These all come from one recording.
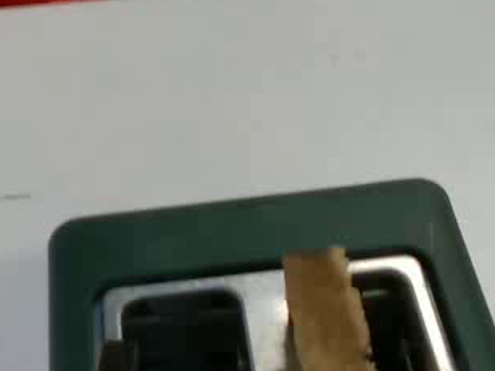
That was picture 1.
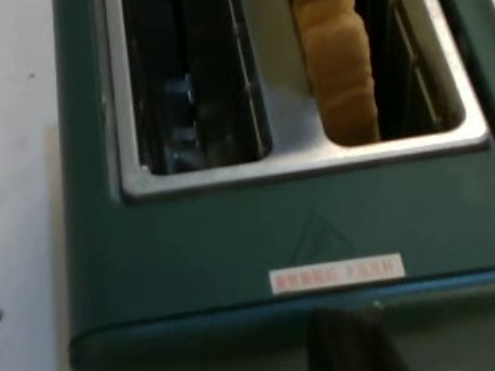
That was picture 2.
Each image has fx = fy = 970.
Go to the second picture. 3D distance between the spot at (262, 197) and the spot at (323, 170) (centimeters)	1.7
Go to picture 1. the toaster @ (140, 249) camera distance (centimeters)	30.0
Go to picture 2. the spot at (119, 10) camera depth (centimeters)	29.5
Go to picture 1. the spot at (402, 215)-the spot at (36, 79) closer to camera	spot at (402, 215)
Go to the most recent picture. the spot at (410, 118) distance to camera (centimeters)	30.1
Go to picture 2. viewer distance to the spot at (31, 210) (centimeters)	45.7
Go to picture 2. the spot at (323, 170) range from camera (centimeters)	24.9
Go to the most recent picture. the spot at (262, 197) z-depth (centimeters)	24.5
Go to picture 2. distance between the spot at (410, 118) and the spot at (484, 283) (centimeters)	8.3
